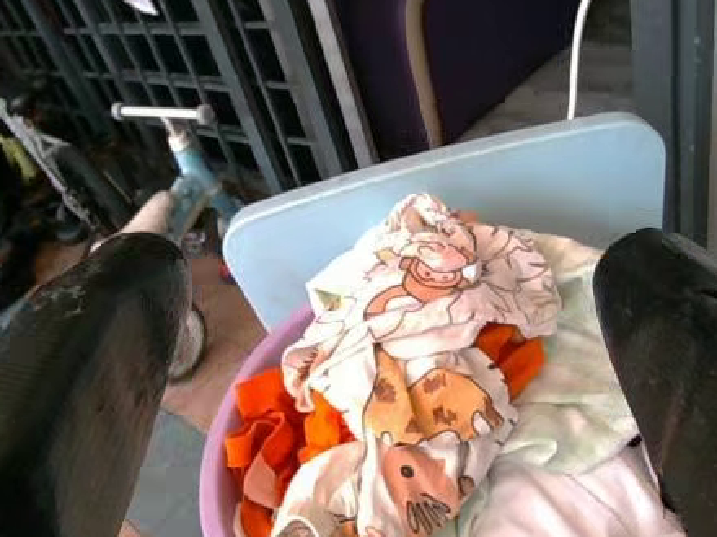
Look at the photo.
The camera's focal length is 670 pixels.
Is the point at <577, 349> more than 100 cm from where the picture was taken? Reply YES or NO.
NO
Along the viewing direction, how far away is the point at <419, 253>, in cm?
43.5 cm
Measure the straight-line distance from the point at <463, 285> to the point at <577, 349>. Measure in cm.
11.6 cm
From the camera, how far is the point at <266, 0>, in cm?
136.6 cm
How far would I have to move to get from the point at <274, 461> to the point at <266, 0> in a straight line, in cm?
114.9 cm
